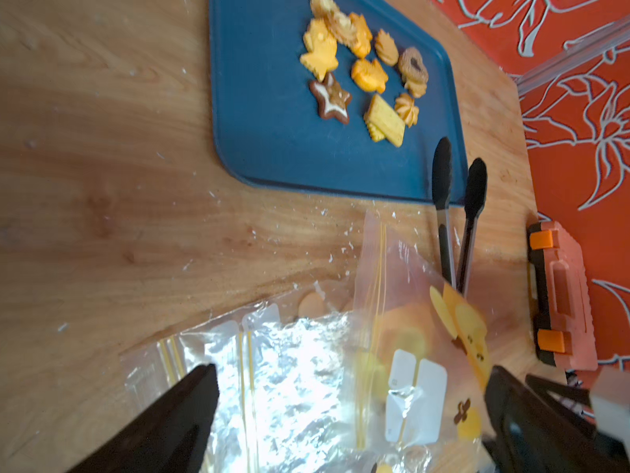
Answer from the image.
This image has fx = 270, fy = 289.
How far must the fingertips go to be at the blue tray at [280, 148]? [mm] Reply in plain English.
Answer: My estimate: 199 millimetres.
would 490 millimetres of forward travel leave the gripper short of the cookie at [333, 99]
Yes or no?
Answer: No
If I want the fingers aimed exactly at the cookie at [333, 99], how do I shift them without going forward? [mm] Reply in plain English.
Answer: Shift it 19 millimetres to the left and 76 millimetres up.
